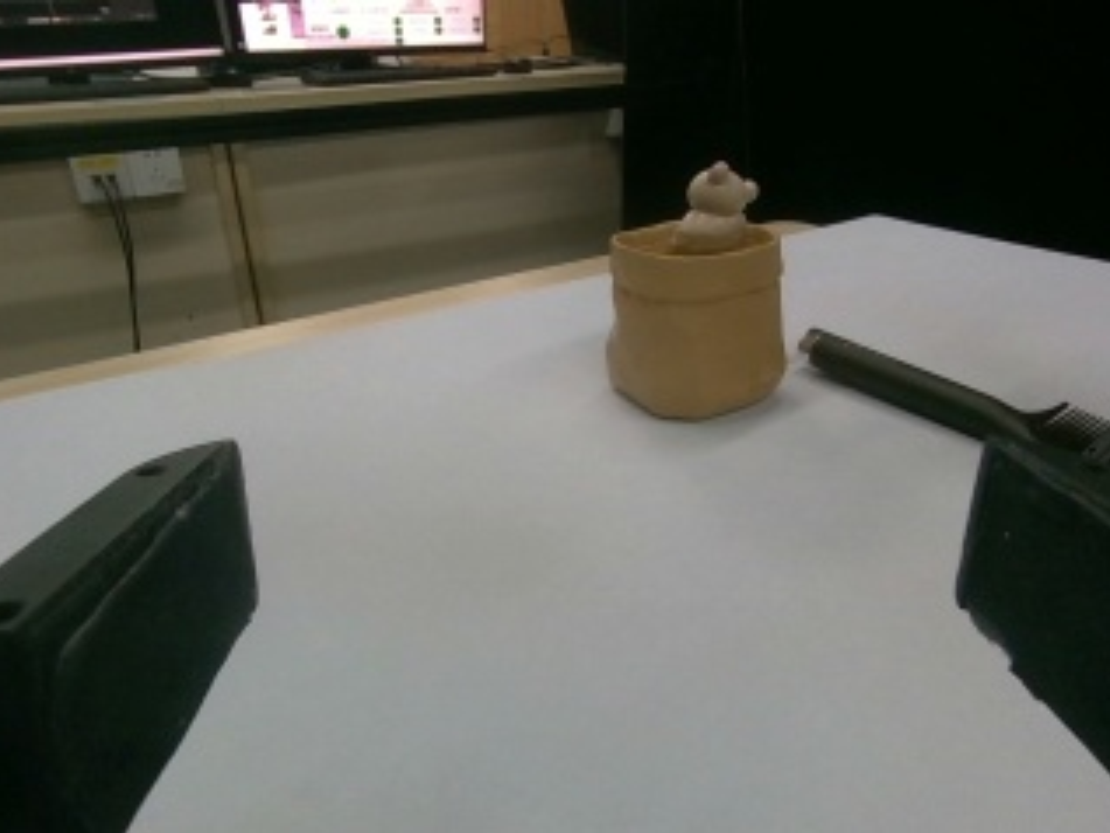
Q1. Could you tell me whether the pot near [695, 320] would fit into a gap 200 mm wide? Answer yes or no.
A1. Yes.

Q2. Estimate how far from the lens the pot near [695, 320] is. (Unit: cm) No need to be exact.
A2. 32 cm from the camera.

